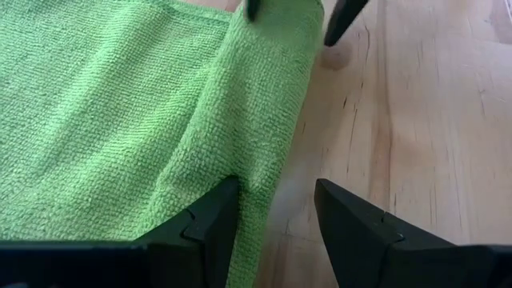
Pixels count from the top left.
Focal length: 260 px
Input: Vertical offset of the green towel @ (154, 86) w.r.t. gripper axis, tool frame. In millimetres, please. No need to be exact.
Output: up 37 mm
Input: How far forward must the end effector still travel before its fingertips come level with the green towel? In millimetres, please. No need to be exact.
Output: 50 mm
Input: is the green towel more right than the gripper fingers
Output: no
